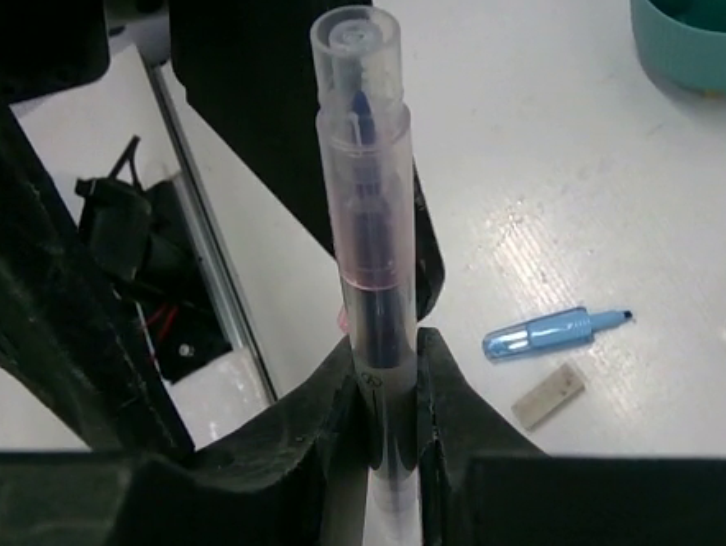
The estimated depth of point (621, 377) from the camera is 0.459 m.
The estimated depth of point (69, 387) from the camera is 0.081 m.
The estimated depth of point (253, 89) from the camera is 0.111 m.
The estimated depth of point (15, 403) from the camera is 0.661 m.
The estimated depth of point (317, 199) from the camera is 0.111 m.
